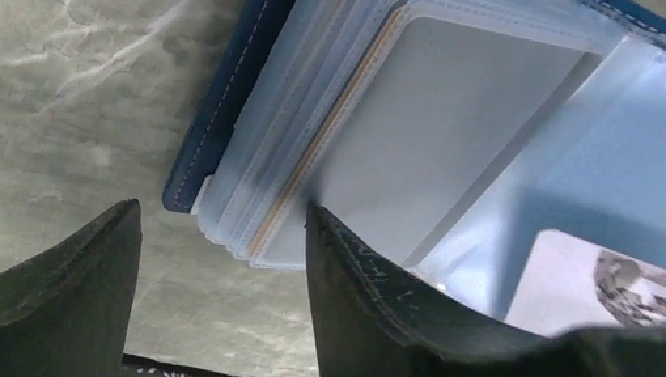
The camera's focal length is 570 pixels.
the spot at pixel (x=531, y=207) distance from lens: 172 millimeters
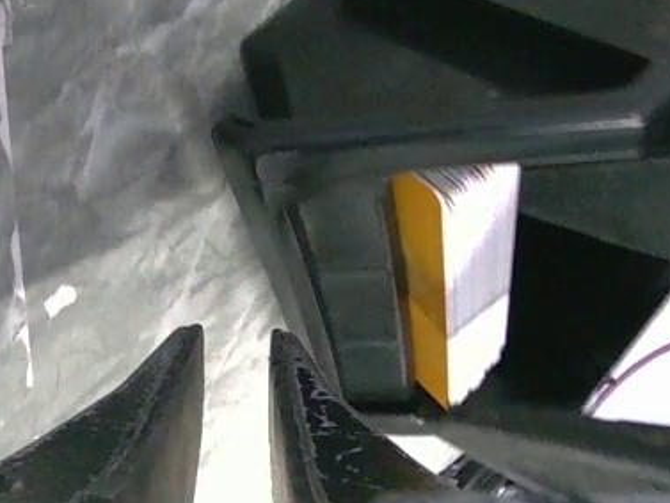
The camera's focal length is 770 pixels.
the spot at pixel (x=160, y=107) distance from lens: 148 millimeters
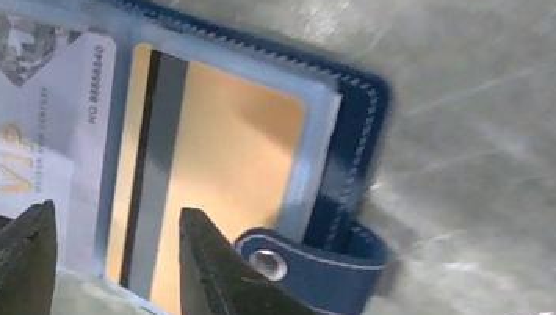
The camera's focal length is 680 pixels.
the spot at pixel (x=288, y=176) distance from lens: 196 millimeters
